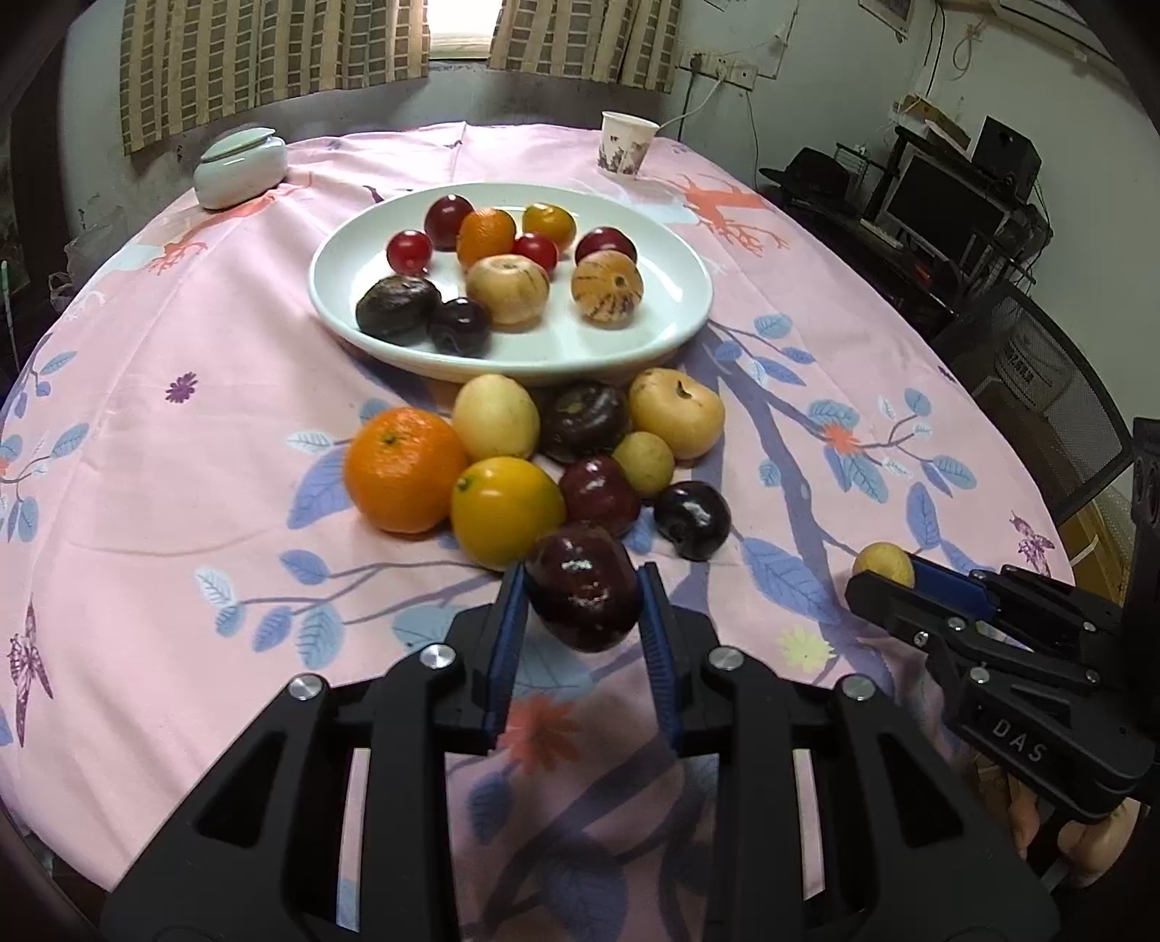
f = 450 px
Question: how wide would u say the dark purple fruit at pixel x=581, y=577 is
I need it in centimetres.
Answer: 2.6 cm, roughly.

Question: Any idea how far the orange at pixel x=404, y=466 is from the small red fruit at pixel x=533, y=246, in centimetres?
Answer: My estimate is 18.6 cm.

